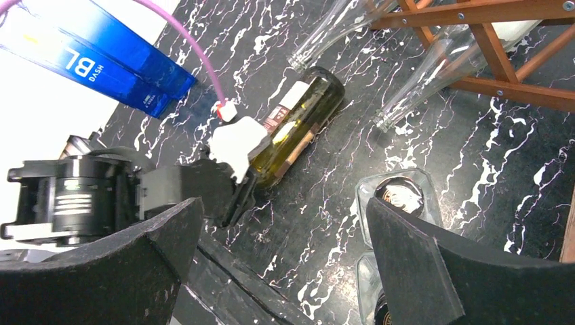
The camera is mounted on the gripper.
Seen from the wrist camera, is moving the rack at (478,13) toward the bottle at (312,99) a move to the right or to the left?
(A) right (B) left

(B)

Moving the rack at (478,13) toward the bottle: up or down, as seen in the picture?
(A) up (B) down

(B)

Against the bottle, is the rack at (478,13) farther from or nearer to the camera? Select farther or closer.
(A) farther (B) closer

(B)

